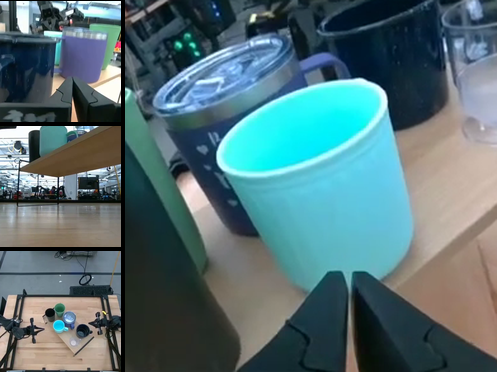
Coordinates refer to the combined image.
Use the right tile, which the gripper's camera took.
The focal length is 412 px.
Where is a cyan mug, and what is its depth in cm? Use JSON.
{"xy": [321, 179], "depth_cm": 17.2}
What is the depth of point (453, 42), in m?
0.263
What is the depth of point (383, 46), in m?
0.302
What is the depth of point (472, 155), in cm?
28.6
